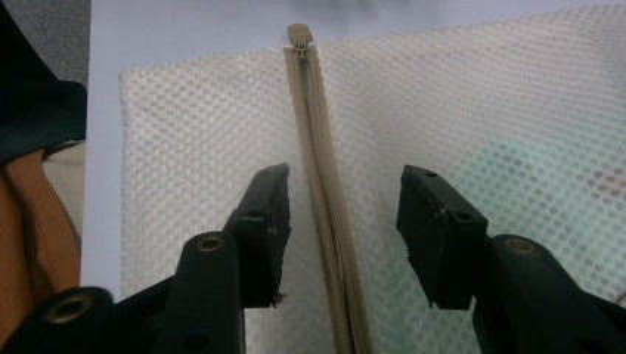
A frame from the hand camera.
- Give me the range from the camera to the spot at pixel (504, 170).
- about 135 mm
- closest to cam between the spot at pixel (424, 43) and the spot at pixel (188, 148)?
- the spot at pixel (188, 148)
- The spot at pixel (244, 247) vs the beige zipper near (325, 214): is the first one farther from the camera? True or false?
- false
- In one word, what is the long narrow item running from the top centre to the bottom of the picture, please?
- Zipper
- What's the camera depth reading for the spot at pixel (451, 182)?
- about 125 mm
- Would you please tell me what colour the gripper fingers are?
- The gripper fingers are black.
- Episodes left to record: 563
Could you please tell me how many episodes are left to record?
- 563 episodes
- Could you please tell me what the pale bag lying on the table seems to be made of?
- It seems to be made of a mesh fabric.
